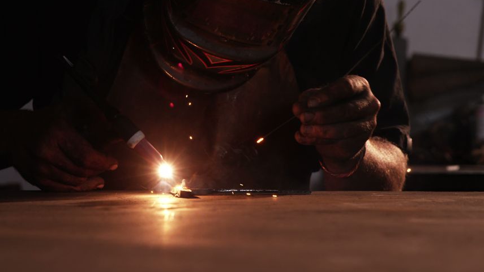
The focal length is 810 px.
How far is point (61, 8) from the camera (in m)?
1.222
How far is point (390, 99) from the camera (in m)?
1.317
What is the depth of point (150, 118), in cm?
119.3
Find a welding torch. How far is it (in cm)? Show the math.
Position in the image: (116, 117)
Endpoints: (61, 58), (160, 164)
Apparent span = sqrt((160 - 61)^2 + (164 - 58)^2) = 145 px
Real span: about 18.0 cm
Depth = focal length * real span / apparent span = 810 * 18.0 / 145 = 100.6 cm
